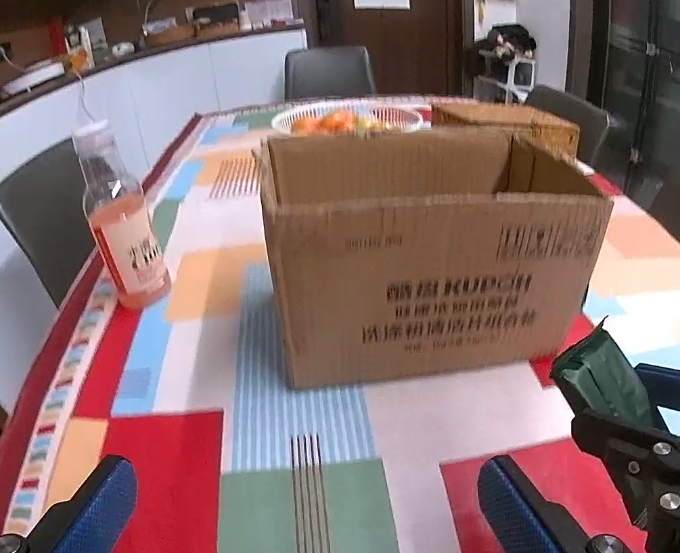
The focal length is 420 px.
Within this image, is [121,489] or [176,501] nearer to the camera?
[121,489]

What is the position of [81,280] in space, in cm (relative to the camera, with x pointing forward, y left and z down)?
(45.6, 32.5, -0.5)

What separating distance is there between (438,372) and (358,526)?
5.37 inches

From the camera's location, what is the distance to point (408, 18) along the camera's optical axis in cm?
216.6

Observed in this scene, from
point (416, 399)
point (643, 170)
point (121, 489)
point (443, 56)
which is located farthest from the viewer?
point (443, 56)

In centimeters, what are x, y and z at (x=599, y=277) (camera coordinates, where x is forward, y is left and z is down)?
(42.4, -30.7, -1.1)

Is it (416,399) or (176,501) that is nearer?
(176,501)

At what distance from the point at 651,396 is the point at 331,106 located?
77.4 cm

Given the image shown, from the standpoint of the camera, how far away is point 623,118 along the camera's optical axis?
1518 mm

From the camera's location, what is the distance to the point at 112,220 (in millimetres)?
347

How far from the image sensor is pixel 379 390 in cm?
30.7

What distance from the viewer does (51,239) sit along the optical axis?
68.8cm

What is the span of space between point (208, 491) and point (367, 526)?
107 mm

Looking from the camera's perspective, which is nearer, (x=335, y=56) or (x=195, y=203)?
(x=195, y=203)

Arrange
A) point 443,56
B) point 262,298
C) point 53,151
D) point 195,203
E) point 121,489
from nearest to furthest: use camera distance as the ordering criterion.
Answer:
point 121,489, point 262,298, point 195,203, point 53,151, point 443,56

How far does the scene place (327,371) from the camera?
294mm

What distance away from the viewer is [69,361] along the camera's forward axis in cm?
33.7

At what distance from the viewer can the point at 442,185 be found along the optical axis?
0.375 metres

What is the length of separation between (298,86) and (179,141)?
895 mm

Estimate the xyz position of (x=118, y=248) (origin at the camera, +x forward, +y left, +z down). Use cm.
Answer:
(36.1, 21.1, -3.3)

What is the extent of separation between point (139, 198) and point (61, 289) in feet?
1.572

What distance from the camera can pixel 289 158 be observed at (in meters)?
0.344

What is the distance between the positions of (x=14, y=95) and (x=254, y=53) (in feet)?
3.690
